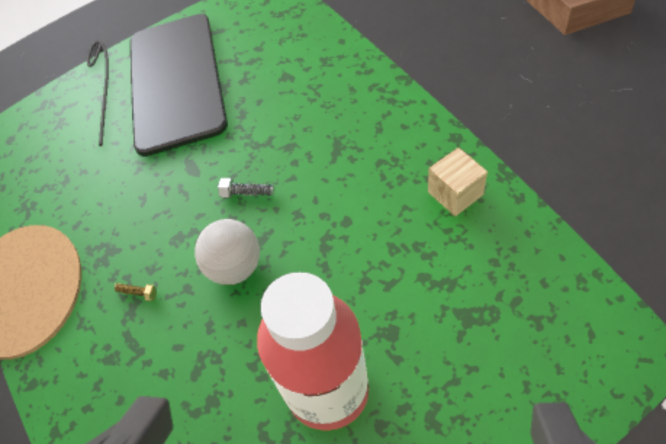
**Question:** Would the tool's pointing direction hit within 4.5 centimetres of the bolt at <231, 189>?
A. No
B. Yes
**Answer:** A

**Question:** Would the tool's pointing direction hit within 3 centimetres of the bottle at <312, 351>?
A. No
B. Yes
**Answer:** A

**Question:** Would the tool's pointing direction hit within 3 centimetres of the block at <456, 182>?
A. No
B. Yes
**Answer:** A

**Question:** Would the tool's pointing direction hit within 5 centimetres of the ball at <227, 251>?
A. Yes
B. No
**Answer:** B

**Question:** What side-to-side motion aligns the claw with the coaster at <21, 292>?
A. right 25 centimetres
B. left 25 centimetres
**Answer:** B

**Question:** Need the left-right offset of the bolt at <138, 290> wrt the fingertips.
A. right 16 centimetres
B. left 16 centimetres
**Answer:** B

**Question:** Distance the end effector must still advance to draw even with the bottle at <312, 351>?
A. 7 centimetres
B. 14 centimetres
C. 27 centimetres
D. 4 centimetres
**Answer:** B

